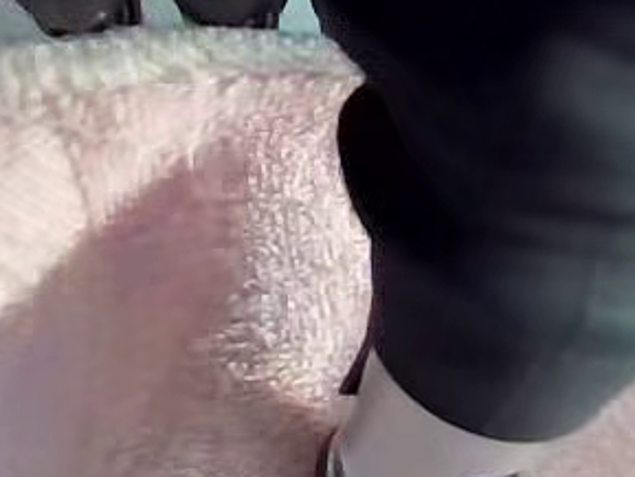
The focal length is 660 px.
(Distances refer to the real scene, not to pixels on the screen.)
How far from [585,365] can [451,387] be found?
0.015m

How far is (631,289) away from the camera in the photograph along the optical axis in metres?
0.069

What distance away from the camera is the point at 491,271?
0.070 metres

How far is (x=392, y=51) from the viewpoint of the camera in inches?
2.56

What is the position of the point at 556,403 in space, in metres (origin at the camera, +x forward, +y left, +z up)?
(0.076, -0.028, -0.019)

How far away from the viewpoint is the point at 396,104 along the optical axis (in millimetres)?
69

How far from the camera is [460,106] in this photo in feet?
0.205

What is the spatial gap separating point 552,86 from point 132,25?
75mm

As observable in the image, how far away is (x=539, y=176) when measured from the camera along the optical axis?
62 millimetres

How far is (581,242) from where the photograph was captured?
0.066 metres

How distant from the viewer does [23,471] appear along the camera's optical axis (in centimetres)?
12.9

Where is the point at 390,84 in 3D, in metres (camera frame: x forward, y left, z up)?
(0.068, -0.007, 0.015)

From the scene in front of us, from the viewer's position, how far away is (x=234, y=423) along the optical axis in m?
0.108

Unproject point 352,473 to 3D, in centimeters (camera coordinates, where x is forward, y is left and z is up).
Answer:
(8.2, -0.4, -3.0)
